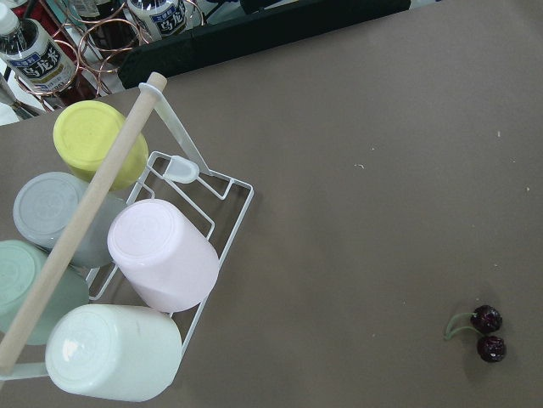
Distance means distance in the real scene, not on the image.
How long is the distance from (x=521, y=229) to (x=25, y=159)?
58.2cm

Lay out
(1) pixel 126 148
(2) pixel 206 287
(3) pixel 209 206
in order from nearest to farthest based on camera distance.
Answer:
1. (1) pixel 126 148
2. (2) pixel 206 287
3. (3) pixel 209 206

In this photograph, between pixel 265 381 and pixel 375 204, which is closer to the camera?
pixel 265 381

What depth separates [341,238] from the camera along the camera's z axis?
1.416 ft

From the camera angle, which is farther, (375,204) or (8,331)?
(375,204)

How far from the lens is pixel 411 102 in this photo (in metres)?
0.478

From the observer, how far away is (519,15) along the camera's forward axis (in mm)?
507

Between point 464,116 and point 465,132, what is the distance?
0.066 ft

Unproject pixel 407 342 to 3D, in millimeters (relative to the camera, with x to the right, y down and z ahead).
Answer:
(136, 136, 394)

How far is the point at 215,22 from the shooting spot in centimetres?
64.5

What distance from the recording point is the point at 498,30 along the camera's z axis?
0.502 metres

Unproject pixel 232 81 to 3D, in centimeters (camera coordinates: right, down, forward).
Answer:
(-5.0, -16.0, 50.5)

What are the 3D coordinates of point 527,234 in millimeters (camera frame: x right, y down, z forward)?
(272, 30, 420)

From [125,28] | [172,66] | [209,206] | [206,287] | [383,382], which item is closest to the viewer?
[206,287]

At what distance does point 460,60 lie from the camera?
1.612 feet

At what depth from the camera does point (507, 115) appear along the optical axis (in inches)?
18.26

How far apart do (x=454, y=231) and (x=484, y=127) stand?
0.444 ft

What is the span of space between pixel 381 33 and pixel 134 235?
41.3 centimetres

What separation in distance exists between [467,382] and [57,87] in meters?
0.580

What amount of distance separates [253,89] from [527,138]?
1.078ft

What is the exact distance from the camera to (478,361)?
1.262 feet

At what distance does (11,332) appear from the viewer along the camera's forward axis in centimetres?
25.2

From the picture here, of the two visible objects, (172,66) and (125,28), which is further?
(125,28)
